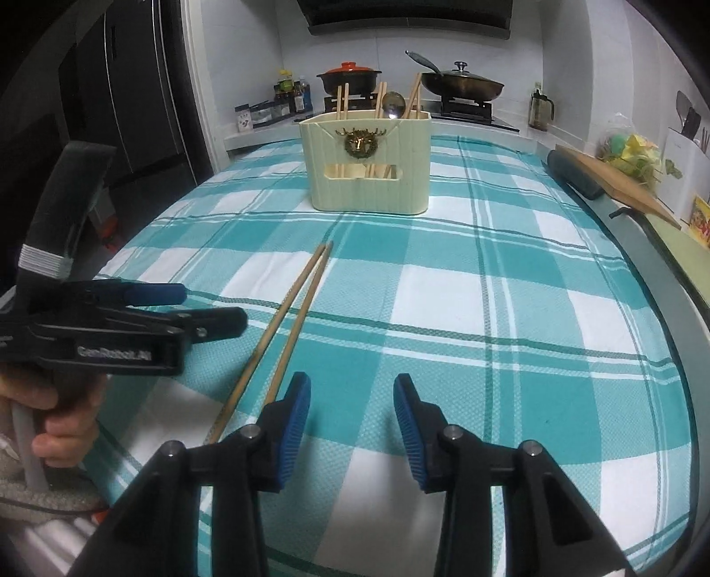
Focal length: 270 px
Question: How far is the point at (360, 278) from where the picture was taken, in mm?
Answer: Approx. 249 millimetres

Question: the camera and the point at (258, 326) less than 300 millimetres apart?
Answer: Yes

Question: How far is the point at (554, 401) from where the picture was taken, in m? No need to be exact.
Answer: Approx. 0.14 metres

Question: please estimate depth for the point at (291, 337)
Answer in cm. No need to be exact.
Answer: Approx. 21 centimetres

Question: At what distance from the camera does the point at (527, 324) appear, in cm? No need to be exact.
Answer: Approx. 19 centimetres

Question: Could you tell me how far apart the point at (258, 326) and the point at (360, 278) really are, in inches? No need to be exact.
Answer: Approx. 4 inches

